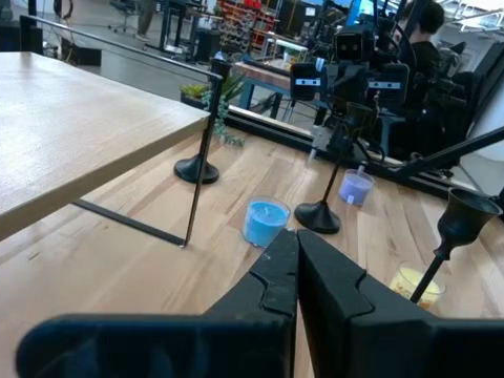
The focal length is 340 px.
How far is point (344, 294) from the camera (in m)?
0.07
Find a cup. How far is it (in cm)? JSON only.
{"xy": [267, 216], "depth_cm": 40.3}
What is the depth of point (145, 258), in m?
0.34
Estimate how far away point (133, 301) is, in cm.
28.9
